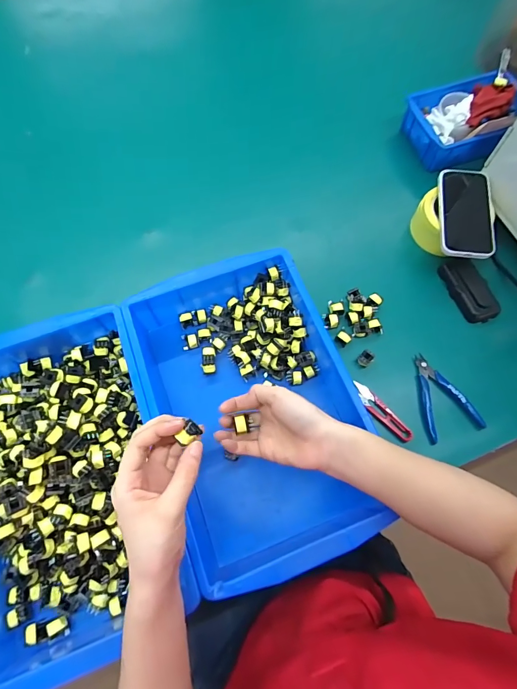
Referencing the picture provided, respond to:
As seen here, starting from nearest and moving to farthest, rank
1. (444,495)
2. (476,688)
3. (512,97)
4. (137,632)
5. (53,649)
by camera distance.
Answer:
1. (476,688)
2. (137,632)
3. (444,495)
4. (53,649)
5. (512,97)

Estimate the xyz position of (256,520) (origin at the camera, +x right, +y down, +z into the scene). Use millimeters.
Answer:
(-3, 218, 456)

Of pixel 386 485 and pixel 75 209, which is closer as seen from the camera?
pixel 386 485

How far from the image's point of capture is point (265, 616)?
48.8 cm

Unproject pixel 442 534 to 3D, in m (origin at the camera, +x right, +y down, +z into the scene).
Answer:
(0.181, 0.188, 0.362)

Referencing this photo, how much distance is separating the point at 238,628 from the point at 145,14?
43.75 inches

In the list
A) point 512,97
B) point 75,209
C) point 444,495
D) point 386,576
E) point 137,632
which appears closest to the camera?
point 137,632

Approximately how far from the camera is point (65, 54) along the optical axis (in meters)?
0.710

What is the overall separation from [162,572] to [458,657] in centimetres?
22.1

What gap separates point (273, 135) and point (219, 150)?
10.7cm

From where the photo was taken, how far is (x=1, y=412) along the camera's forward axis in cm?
44.7

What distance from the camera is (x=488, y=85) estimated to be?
59.3 cm

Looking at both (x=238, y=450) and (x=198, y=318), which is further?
(x=198, y=318)

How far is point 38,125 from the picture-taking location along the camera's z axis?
67.5cm

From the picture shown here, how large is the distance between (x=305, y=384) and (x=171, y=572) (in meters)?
0.287

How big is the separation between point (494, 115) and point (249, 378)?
1.849ft

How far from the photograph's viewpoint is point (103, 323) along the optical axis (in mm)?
476

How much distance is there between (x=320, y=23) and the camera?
0.869 m

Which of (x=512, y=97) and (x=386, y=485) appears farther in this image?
(x=512, y=97)

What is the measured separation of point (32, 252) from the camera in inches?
27.11

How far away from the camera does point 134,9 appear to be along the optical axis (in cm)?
74.9

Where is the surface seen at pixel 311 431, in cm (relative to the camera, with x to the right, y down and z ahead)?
(5.0, 8.1, 34.6)

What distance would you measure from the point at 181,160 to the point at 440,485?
704 millimetres
